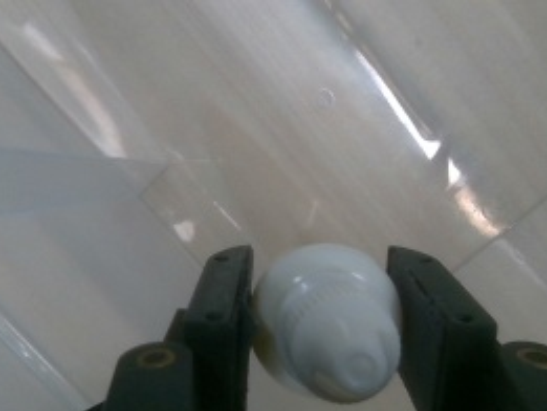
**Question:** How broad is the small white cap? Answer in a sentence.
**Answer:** In reality, the small white cap is 0.027 m wide.

